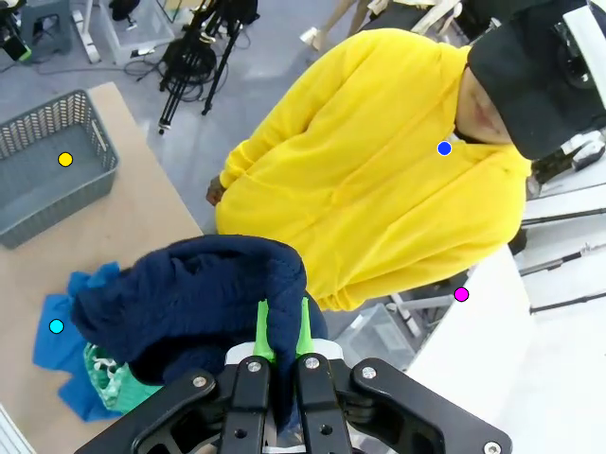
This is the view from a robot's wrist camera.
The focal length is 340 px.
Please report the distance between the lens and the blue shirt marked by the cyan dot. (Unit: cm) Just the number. 53.0
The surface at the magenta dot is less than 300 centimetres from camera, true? yes
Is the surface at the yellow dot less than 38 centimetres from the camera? no
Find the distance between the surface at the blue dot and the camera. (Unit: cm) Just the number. 49.6
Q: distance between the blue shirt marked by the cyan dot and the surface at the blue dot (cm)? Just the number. 76.4
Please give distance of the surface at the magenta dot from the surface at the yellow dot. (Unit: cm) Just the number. 134.3
